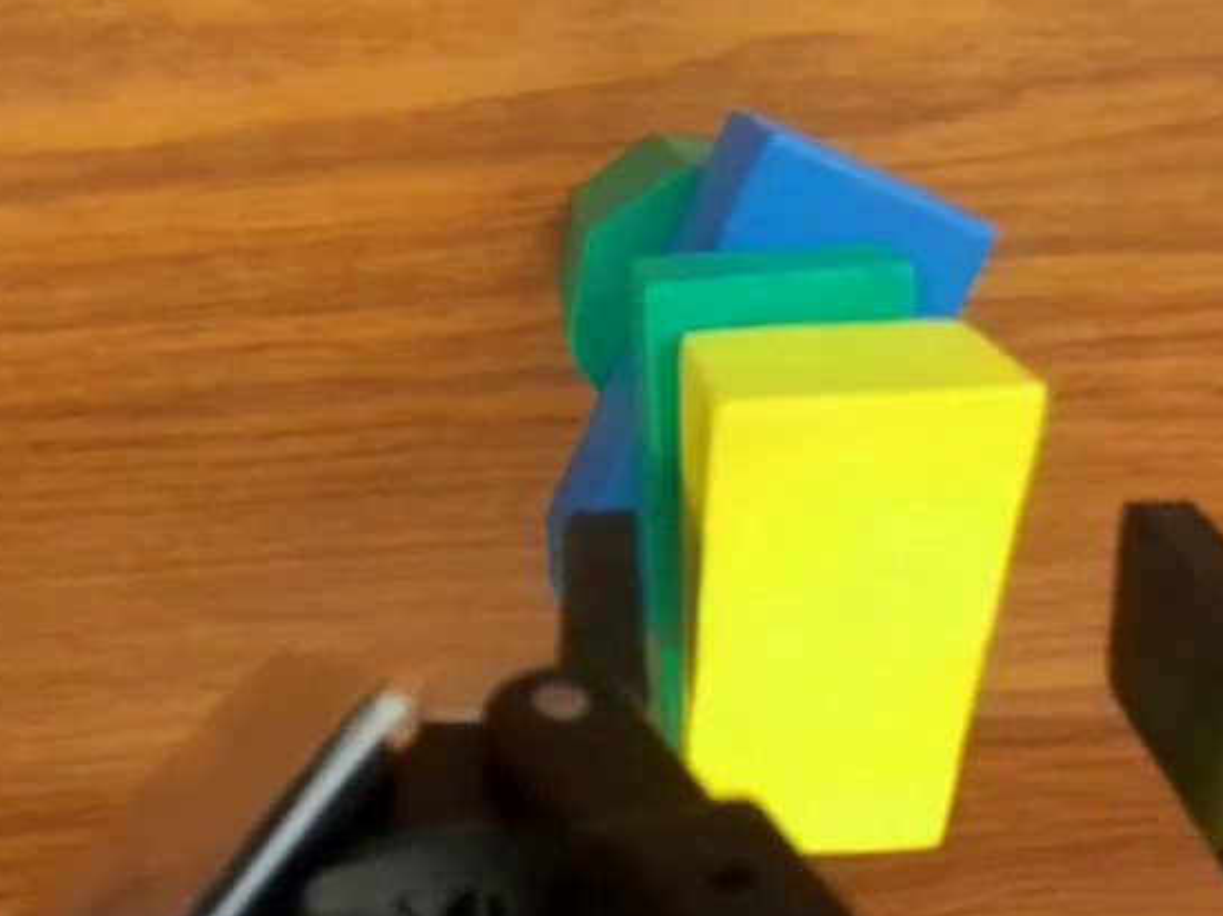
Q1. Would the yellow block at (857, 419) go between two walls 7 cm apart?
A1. yes

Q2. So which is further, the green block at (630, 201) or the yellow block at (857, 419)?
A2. the green block

